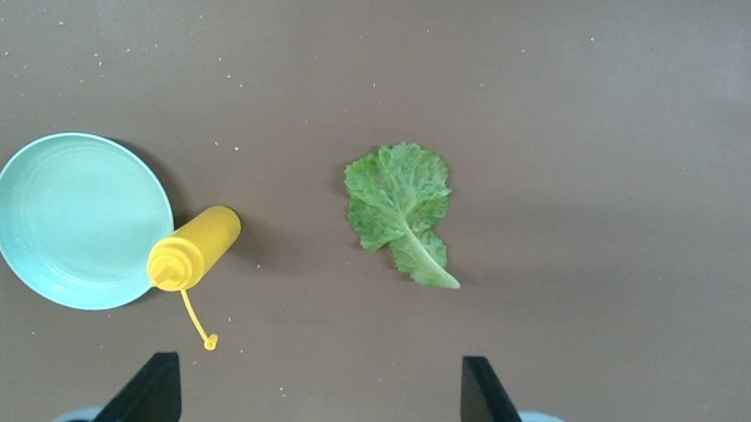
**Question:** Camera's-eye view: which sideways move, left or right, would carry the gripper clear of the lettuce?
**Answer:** left

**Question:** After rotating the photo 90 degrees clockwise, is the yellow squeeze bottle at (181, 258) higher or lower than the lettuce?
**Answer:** higher

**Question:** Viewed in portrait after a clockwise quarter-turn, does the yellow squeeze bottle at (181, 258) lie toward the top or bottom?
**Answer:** top

